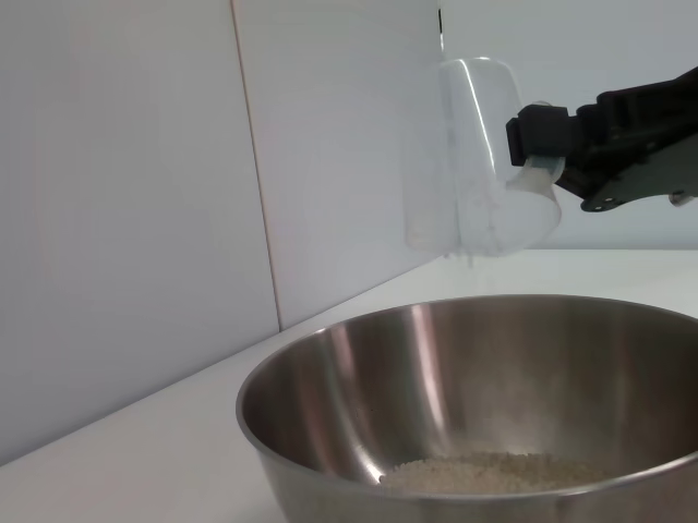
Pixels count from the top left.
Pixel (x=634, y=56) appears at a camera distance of 77.8 cm.
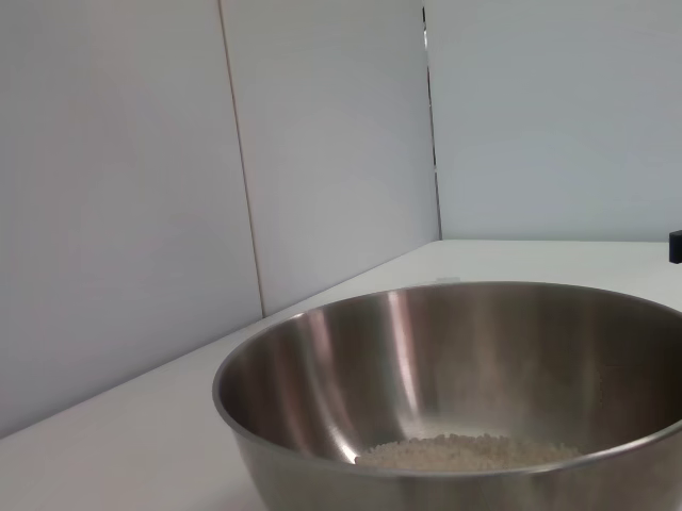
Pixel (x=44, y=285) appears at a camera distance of 50.8 cm.
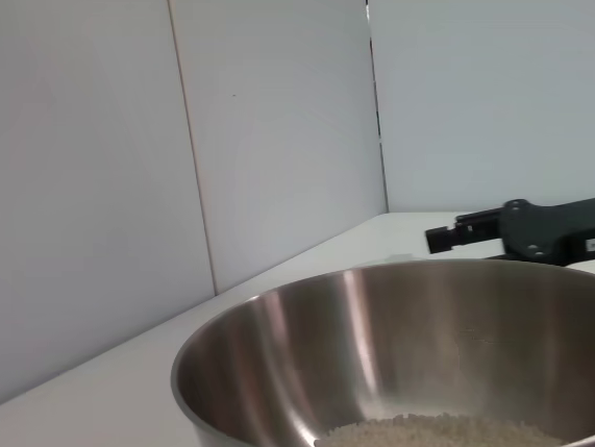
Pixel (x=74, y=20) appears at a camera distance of 54.0 cm.
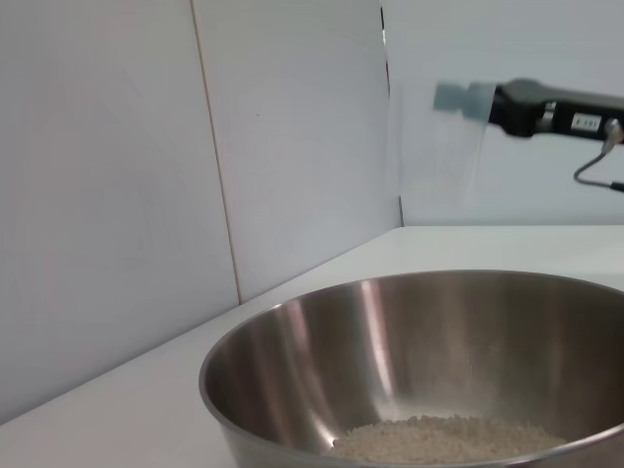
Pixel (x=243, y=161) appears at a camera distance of 68.6 cm.
